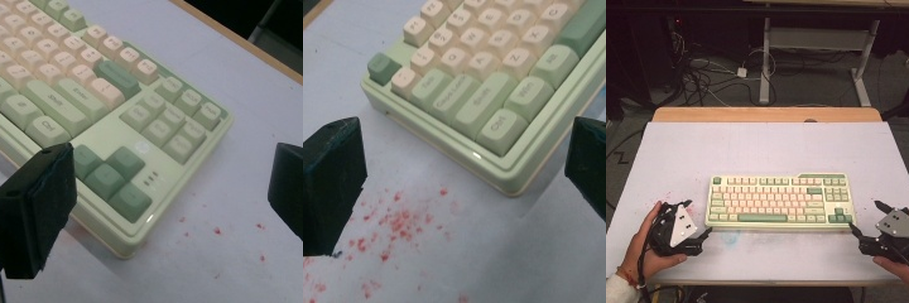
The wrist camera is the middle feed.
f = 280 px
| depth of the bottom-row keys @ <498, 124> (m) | 0.138 |
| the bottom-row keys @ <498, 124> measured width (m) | 0.022 |
